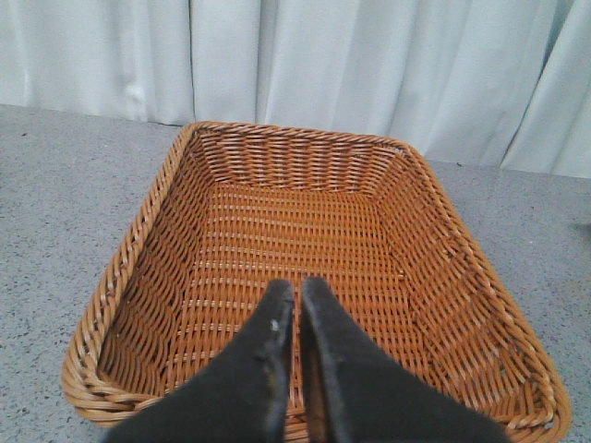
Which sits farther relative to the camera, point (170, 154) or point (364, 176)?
point (364, 176)

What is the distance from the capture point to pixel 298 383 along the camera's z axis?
0.208ft

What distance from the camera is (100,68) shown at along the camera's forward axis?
57.9cm

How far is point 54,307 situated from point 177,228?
98mm

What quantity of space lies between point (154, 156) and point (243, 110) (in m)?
0.137

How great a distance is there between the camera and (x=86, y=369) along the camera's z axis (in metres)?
0.200

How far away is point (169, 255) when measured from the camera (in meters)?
0.325

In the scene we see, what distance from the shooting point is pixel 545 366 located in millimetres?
240

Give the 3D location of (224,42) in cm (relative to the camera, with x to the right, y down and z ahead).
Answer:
(-8.5, -19.2, 54.8)

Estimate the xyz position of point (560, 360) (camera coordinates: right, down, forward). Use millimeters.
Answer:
(196, 116, 340)

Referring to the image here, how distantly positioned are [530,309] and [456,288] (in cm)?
11.5

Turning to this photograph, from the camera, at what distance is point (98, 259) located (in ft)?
1.197

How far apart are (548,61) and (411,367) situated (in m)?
0.450

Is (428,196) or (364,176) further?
(364,176)

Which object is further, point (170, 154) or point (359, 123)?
point (359, 123)

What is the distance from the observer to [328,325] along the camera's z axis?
0.273ft

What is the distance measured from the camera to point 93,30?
0.553 metres

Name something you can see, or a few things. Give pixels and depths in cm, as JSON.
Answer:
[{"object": "brown wicker basket", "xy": [305, 250], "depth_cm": 39.1}]
